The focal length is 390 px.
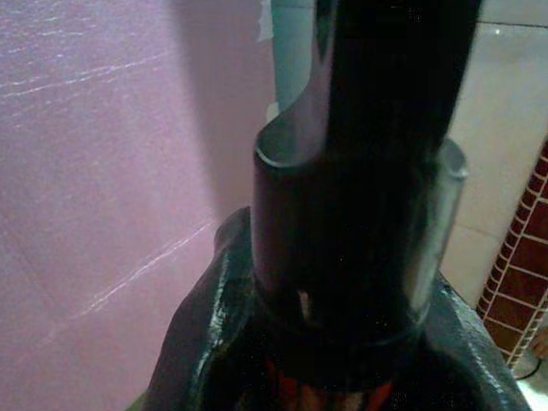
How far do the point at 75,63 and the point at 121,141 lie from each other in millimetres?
57

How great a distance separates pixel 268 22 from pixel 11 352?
332mm

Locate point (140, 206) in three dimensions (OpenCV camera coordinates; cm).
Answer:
(-10.0, 0.1, 29.7)

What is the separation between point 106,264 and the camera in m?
0.284

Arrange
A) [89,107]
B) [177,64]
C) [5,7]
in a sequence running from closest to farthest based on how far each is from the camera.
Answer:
[5,7] < [89,107] < [177,64]

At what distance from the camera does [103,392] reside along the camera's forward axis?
0.312 metres

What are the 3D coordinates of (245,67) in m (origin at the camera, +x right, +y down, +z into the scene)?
(-0.026, -0.125, 0.358)

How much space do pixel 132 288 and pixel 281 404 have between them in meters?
0.272

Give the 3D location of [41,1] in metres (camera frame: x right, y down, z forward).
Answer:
(-0.124, -0.109, 0.213)

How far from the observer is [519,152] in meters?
0.392

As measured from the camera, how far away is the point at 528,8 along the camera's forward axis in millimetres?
333

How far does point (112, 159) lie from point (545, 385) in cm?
90.8

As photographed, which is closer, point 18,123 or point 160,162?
point 18,123

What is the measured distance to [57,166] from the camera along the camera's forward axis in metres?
0.239

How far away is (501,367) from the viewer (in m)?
0.056

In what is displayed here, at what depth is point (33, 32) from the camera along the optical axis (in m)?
0.213

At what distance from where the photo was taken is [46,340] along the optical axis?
26.1 centimetres

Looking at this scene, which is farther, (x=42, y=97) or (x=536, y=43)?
(x=536, y=43)

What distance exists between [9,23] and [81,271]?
0.503 ft

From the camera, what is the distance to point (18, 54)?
210mm

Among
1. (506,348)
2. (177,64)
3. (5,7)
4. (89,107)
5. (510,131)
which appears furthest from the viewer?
(506,348)

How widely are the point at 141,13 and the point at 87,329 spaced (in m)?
0.223

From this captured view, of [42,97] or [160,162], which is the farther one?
[160,162]
